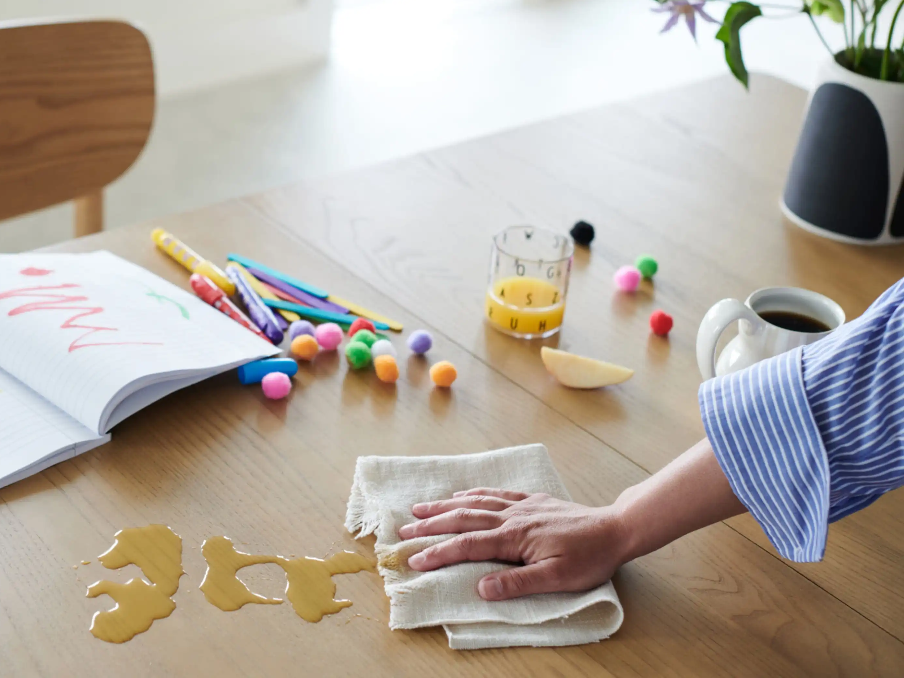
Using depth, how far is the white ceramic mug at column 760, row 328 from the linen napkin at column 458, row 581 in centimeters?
roughly 35 centimetres
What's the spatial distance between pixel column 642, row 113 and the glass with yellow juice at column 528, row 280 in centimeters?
Straight line: 52 centimetres.
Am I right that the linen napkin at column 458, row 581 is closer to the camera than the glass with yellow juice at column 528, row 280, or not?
Yes.
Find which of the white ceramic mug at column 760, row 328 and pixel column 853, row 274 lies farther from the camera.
Pixel column 853, row 274 is the farther one.
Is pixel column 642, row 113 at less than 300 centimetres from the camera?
Yes.
